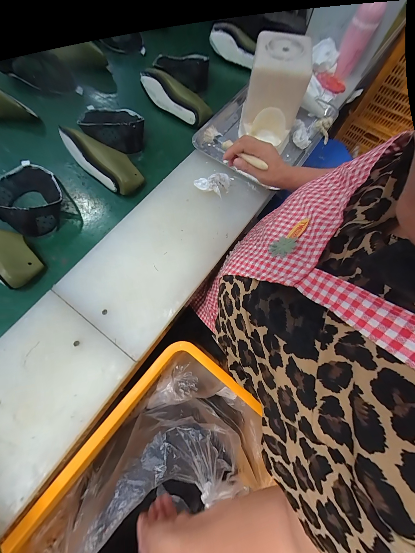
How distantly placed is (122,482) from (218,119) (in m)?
0.874

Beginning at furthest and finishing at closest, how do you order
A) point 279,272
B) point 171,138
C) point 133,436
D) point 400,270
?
point 171,138 > point 133,436 > point 279,272 > point 400,270

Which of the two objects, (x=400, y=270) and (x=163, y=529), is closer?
(x=400, y=270)

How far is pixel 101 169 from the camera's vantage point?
21.20 inches

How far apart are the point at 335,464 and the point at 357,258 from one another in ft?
0.524

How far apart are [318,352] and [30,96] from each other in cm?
111.1

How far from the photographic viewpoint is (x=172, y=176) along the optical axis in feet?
1.713

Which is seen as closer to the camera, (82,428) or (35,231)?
(82,428)

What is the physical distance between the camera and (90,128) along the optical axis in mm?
559

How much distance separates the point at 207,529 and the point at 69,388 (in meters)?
0.327

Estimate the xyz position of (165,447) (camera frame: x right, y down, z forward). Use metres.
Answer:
(-0.078, 0.314, 0.361)

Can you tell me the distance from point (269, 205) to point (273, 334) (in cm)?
45.2

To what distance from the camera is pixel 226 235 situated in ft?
1.542

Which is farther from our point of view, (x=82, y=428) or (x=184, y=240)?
(x=184, y=240)

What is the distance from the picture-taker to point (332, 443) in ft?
0.486

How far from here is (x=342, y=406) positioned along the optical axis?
0.145 metres

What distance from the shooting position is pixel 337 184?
10.74 inches

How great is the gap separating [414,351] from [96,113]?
91.4 centimetres

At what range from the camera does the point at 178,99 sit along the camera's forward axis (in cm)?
60.5

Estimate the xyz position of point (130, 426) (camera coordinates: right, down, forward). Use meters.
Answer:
(-0.186, 0.365, 0.479)

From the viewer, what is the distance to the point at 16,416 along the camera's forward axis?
0.348 m

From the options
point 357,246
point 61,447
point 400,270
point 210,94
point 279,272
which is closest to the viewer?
point 400,270

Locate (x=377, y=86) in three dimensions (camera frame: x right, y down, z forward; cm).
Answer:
(94.4, -105.0, 109.0)
